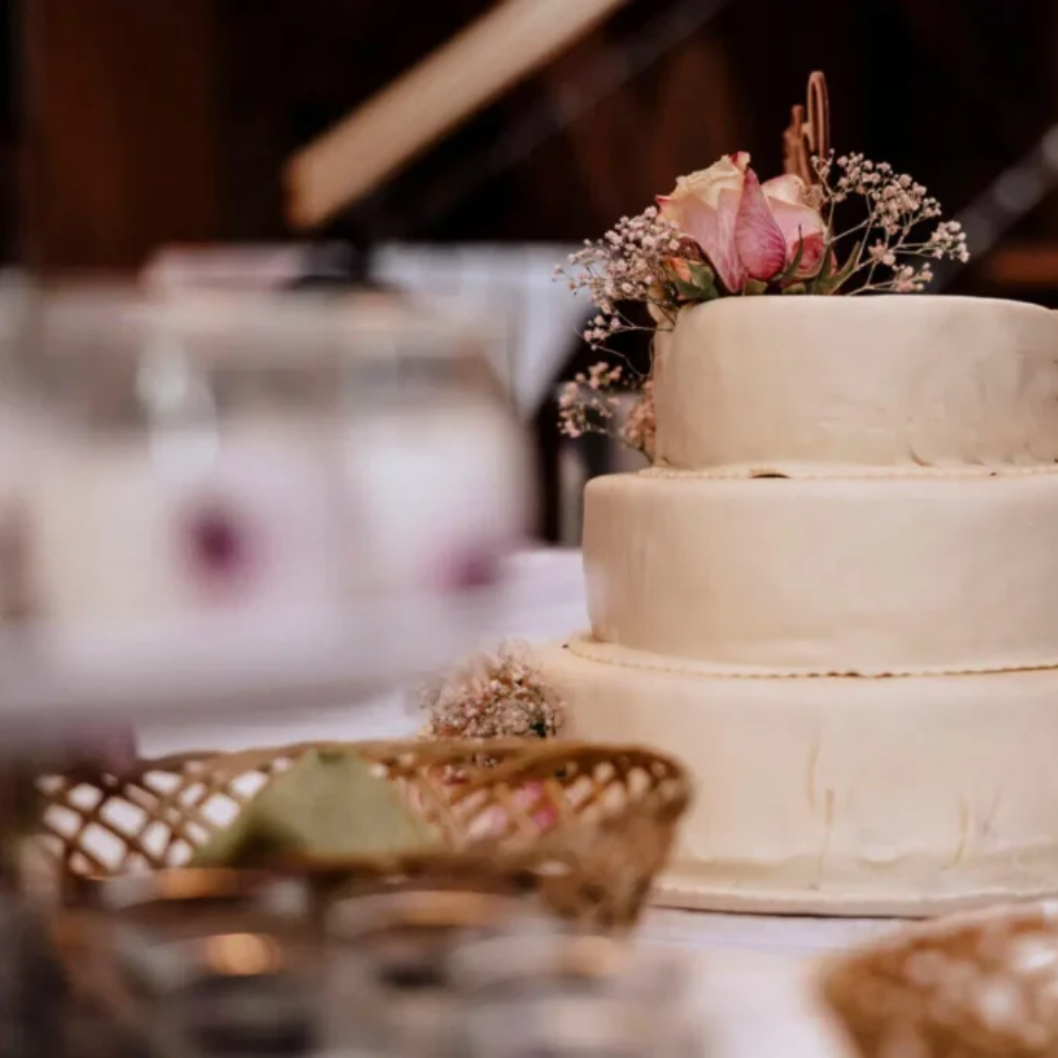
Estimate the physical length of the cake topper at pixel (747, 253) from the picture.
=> Roughly 193 millimeters.
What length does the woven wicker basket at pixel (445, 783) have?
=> That's around 240 millimeters.
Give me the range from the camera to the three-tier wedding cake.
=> Maybe 1175 millimeters.
